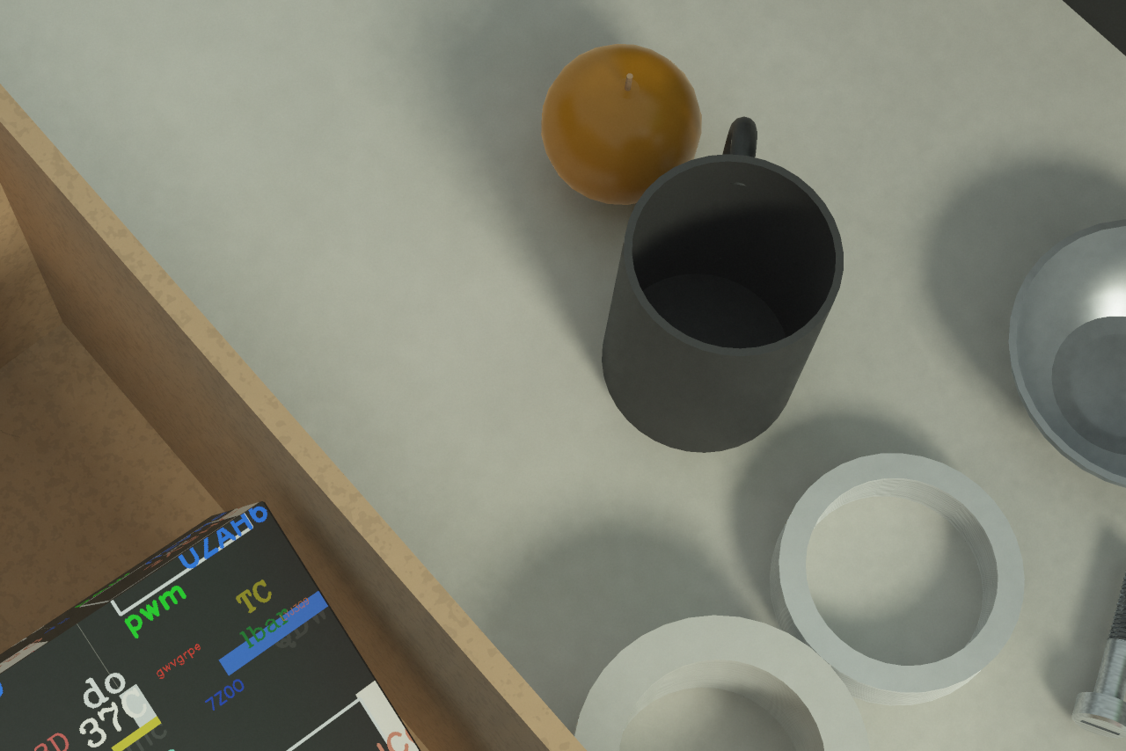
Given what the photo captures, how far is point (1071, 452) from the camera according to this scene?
2.629ft

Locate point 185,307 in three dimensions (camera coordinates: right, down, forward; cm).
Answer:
(-11.3, -2.0, 61.0)

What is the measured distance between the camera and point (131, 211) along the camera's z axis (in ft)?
2.823

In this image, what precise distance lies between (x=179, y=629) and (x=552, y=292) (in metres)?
0.296

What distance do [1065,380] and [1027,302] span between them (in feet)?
0.140

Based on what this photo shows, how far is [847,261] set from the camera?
2.858 ft

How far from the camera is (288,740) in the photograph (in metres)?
0.617

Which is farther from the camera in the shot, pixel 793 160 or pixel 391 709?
pixel 793 160

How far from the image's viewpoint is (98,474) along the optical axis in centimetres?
81.5

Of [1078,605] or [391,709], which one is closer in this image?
[391,709]

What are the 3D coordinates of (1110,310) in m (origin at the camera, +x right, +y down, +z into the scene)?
(0.232, -0.027, 0.863)

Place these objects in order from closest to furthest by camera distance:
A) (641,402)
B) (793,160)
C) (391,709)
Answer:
(391,709) → (641,402) → (793,160)

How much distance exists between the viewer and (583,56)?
33.12 inches

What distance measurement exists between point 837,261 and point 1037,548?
0.541ft

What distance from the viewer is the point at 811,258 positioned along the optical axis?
788 millimetres

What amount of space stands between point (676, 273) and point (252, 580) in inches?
11.66

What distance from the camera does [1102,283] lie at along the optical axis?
2.815 feet

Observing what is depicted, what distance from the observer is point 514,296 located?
33.72 inches

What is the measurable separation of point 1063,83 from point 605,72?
0.221 m

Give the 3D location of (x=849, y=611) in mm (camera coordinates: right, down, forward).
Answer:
(115, 94, 816)

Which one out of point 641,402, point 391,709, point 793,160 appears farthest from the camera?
point 793,160

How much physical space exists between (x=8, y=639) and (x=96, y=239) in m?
0.228
